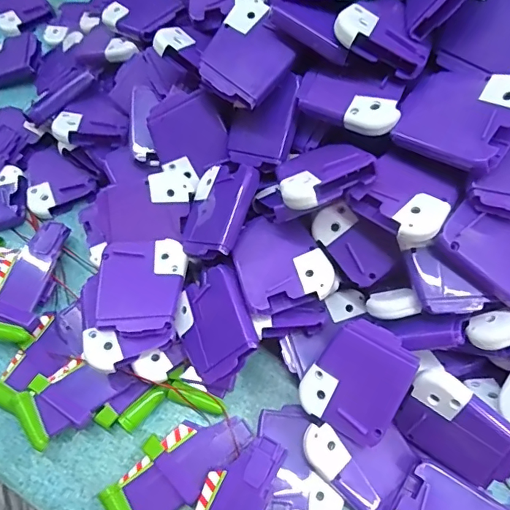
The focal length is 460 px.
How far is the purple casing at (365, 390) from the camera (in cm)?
26.1
